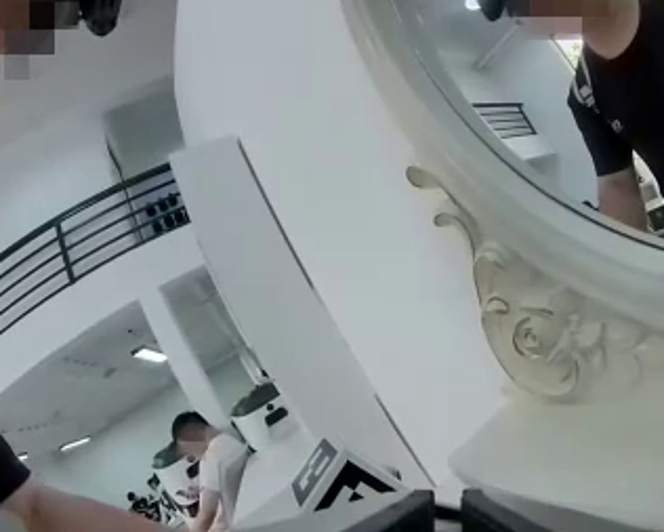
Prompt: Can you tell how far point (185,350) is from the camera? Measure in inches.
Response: 118.1 inches.

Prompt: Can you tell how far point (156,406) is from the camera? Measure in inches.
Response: 201.4 inches.

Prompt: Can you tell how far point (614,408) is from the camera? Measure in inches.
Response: 7.7 inches.

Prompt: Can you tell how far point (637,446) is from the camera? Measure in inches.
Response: 5.6 inches.

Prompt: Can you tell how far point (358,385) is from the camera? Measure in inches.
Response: 40.0 inches.

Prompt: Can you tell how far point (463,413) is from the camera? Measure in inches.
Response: 21.1 inches.

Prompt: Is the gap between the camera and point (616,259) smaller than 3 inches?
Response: No.

